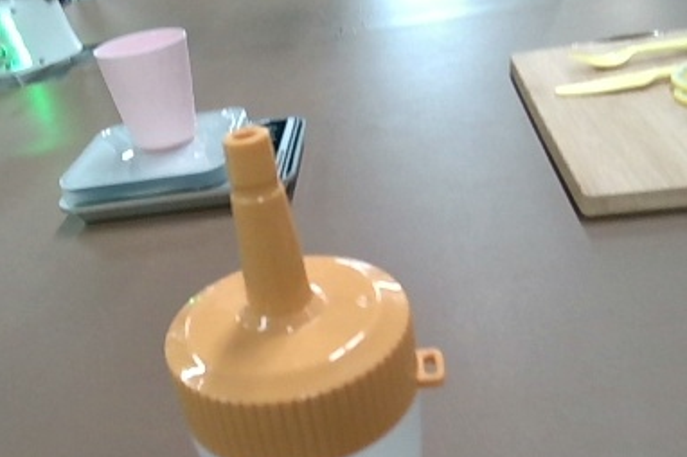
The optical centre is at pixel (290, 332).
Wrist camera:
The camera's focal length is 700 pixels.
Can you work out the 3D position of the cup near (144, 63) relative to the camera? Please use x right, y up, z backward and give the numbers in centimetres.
(-11.4, 21.0, -54.1)
